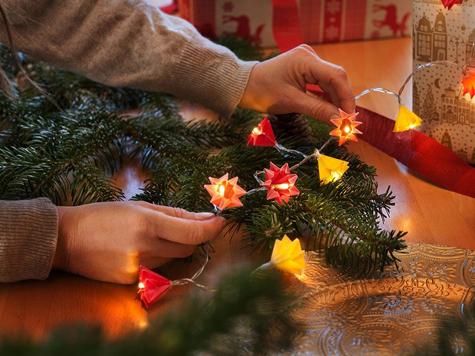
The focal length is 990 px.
Q1. Give the 3D distance separating the pine cone at (291, 126) and the red ribbon at (435, 160). Answer in meters. Leave out the unit.
A1. 0.21

Q2. Tell me the distance from the viewpoint to the pine cone at (291, 126). Answer in meters. Leave out the unit.
A2. 1.36

